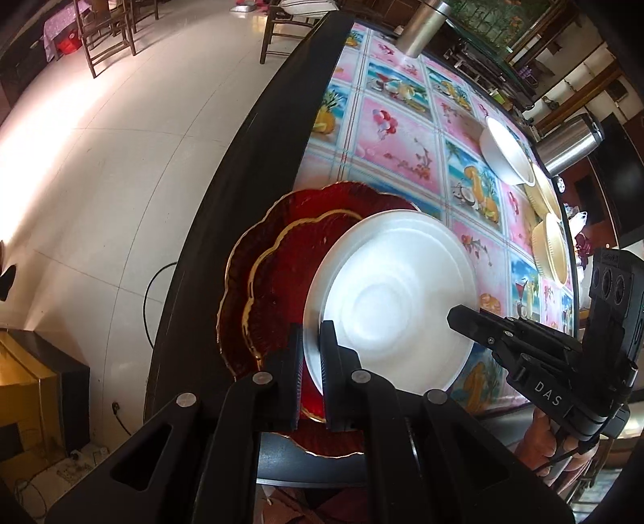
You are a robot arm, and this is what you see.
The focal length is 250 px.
the point at (x=401, y=376) ↔ the white plate @ (x=393, y=298) distance:
61 millimeters
Euclidean the point at (x=434, y=132)–the point at (x=132, y=216):
1103 millimeters
depth of the white plate @ (x=393, y=298):
174 millimeters
the point at (x=132, y=216) camera range:
861 millimeters
distant one of the point at (x=317, y=423), the point at (x=156, y=148):
The point at (x=156, y=148)
which nearer the point at (x=401, y=376) vs the point at (x=434, y=132):
The point at (x=401, y=376)
